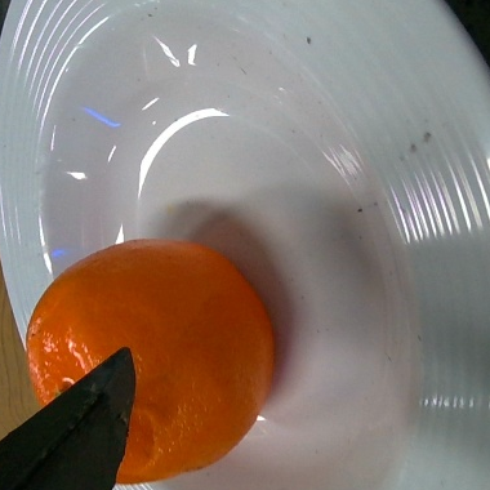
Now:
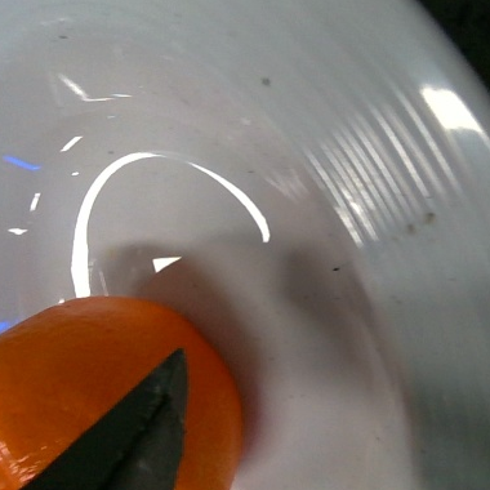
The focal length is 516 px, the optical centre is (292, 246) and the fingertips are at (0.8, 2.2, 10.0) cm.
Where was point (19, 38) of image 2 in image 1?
[116, 17]
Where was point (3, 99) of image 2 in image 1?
[94, 69]
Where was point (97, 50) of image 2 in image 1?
[177, 26]
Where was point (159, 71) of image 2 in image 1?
[226, 39]
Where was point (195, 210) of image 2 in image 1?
[244, 165]
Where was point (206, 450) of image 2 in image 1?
[243, 363]
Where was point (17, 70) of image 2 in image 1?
[109, 44]
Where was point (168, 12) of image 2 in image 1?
out of view
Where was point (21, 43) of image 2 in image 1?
[116, 21]
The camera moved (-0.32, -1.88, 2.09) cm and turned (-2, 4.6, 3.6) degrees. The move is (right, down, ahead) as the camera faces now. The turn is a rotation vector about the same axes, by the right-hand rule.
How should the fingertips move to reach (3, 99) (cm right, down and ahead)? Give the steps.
In image 1: (94, 69)
Lens distortion: small
Corrected for the turn = (94, 69) rotated by (2, -4.6, -3.6) degrees = (30, 57)
Disparity in y = 57 - 99 = -42 px
Pixels from centre = 57 - 246 = -189 px
Depth = (focal length * move down - pixels from centre * move ahead) / disparity = (516 * (-1.88) - (-189) * 2.09) / (-42) = (-970.08 - (-395.01)) / (-42) = -575.07 / (-42) = 13.7 cm
Right of the camera = (x - centre x) * depth / focal length = (3 - 292) * 13.7 / 516 = -7.7 cm
Down from the camera = (y - centre y) * depth / focal length = (99 - 246) * 13.7 / 516 = -3.9 cm
From the fingertips = (right, down, depth) - fingertips = (-7.7, -3.9, 13.7) - (0.8, 2.2, 10.0) = (-8.5, -6.1, 3.7) cm
Between the fingers? no
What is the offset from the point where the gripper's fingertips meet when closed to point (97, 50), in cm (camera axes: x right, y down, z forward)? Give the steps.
In image 1: (177, 26)
Lens distortion: small
Corrected for the turn = (177, 26) rotated by (2, -4.6, -3.6) degrees = (116, 8)
Disparity in y = 8 - 50 = -42 px
Pixels from centre = 8 - 246 = -238 px
Depth = (focal length * move down - pixels from centre * move ahead) / disparity = (516 * (-1.88) - (-238) * 2.09) / (-42) = (-970.08 - (-497.42)) / (-42) = -472.66 / (-42) = 11.3 cm
Right of the camera = (x - centre x) * depth / focal length = (97 - 292) * 11.3 / 516 = -4.3 cm
Down from the camera = (y - centre y) * depth / focal length = (50 - 246) * 11.3 / 516 = -4.3 cm
From the fingertips = (right, down, depth) - fingertips = (-4.3, -4.3, 11.3) - (0.8, 2.2, 10.0) = (-5.1, -6.5, 1.3) cm
Between the fingers? no
